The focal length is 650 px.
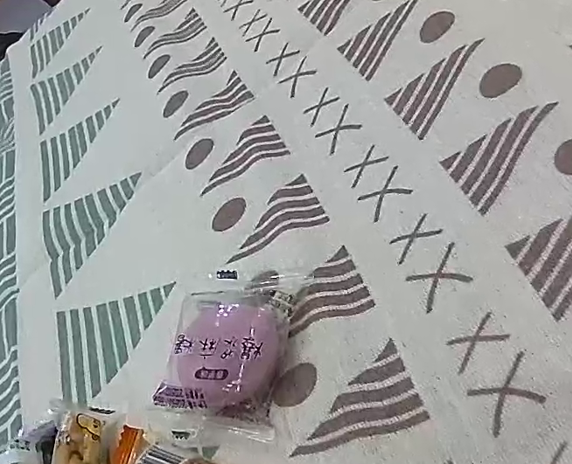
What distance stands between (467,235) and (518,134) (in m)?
0.039

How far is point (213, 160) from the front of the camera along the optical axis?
295mm

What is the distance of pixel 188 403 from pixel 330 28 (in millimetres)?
184

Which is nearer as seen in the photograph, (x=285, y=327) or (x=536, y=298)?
(x=536, y=298)

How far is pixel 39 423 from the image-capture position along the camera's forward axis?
25.2 cm

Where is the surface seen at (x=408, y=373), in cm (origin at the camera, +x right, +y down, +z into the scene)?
(3.7, 4.0, 18.7)

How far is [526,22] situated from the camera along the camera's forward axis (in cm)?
22.7

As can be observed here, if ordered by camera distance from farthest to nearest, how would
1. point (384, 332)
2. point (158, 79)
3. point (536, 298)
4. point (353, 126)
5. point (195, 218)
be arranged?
1. point (158, 79)
2. point (195, 218)
3. point (353, 126)
4. point (384, 332)
5. point (536, 298)

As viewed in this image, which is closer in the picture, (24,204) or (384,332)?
(384,332)

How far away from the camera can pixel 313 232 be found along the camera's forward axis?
24.0 centimetres

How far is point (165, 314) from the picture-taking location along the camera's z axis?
0.262 metres

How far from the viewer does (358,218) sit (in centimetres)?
23.2

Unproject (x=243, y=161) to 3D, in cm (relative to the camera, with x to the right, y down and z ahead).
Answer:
(-1.8, -3.1, 28.3)

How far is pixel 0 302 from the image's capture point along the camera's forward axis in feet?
1.117

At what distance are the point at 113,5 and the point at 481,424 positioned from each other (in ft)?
1.342

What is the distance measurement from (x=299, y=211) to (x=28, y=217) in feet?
0.659

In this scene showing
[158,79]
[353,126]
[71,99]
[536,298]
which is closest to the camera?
[536,298]

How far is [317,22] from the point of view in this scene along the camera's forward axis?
0.302 metres

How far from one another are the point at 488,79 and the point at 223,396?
0.144 metres

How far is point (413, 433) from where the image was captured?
176 millimetres

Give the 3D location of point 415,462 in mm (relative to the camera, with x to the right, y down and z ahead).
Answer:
(38, 62, 170)

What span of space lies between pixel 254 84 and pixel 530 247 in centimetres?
16.7

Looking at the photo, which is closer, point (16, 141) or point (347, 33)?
point (347, 33)
